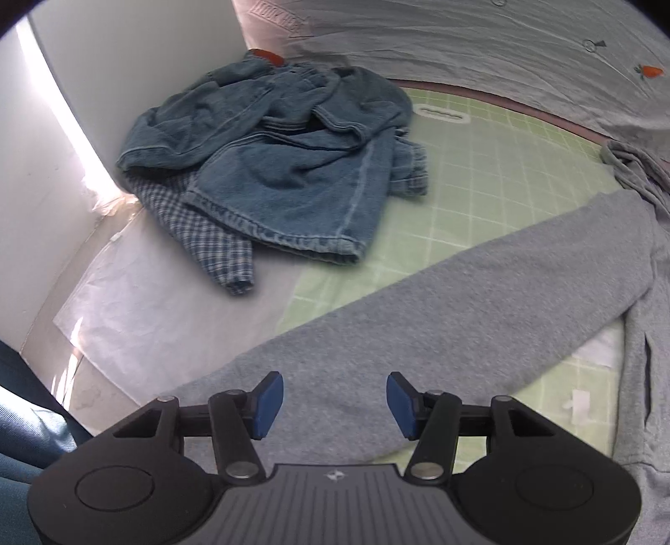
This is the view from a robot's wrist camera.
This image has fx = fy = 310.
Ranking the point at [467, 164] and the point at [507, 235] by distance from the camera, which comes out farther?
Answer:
Looks like the point at [467, 164].
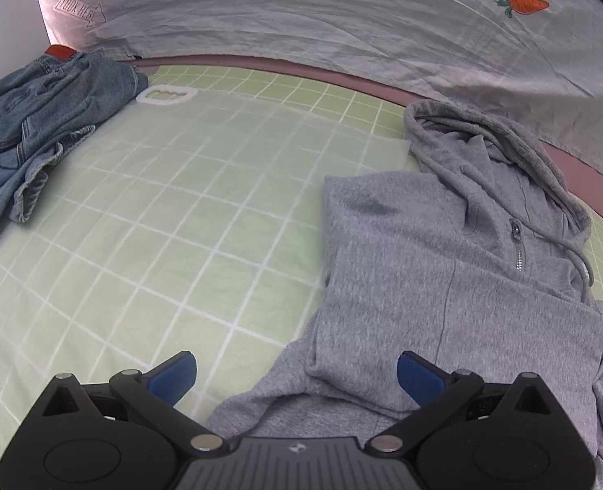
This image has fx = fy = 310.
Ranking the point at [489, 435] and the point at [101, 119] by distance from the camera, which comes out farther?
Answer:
Looks like the point at [101, 119].
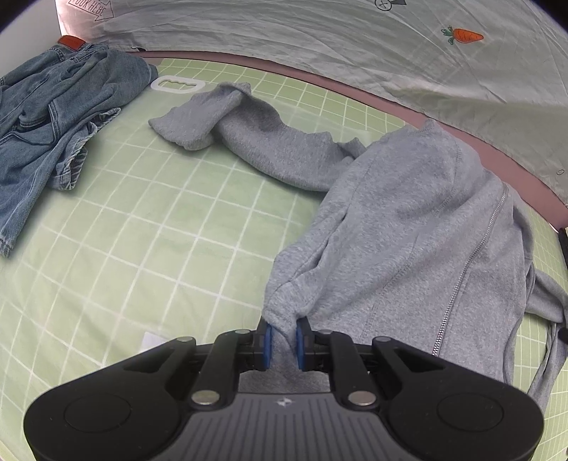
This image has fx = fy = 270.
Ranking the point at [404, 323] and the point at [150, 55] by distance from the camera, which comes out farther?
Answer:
Looks like the point at [150, 55].
